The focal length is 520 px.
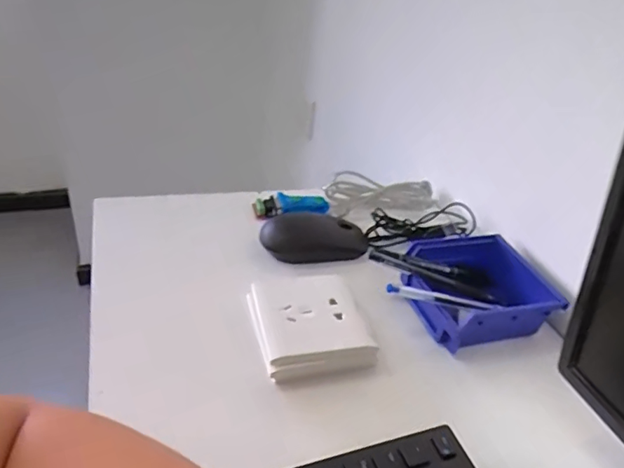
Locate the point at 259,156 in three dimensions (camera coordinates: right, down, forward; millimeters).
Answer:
(-58, -87, 582)

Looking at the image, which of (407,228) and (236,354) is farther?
(407,228)

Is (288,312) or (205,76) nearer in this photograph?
(205,76)

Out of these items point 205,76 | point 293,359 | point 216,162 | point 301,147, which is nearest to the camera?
point 205,76

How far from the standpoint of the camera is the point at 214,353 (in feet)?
1.586

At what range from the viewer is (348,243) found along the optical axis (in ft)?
1.739

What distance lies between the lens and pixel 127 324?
1.430 ft

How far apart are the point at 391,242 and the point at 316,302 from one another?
0.170 m

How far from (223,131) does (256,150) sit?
0.292ft

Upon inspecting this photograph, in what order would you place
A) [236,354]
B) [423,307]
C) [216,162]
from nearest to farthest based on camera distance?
1. [423,307]
2. [236,354]
3. [216,162]

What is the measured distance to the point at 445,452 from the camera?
335mm

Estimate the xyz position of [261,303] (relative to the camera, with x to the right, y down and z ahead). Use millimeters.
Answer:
(-41, 57, 425)

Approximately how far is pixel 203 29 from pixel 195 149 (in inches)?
9.38

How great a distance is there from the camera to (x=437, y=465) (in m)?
0.329

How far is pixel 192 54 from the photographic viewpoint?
280 millimetres

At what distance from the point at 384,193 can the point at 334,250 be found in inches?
4.64

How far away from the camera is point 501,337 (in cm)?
45.7

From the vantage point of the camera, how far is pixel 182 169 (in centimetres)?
54.3

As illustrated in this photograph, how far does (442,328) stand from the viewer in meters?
0.442

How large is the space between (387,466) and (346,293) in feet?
0.496

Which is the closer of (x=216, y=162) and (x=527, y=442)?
(x=527, y=442)

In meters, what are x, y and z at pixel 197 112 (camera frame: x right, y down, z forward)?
(-0.092, -0.098, 0.419)

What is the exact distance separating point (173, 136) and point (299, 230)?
0.496ft
